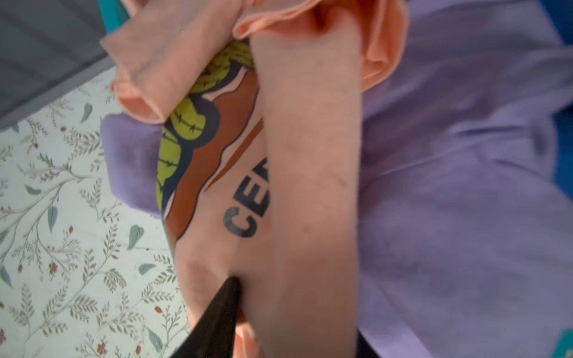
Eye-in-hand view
Report the depth value at the point at (497, 334). Use centimetres. A rough figure will do. Return JSON. -> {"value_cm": 7}
what is distance of the point at (193, 129) to the camera
Use centimetres. A rough figure will do. Return JSON. -> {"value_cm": 10}
From the viewpoint of this shot, is the point at (429, 78) under 20 cm away? Return JSON. -> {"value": true}
Please estimate how far the point at (228, 342) lies from the point at (193, 129). Use centimetres. A rough figure will do. Return JSON. -> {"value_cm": 9}
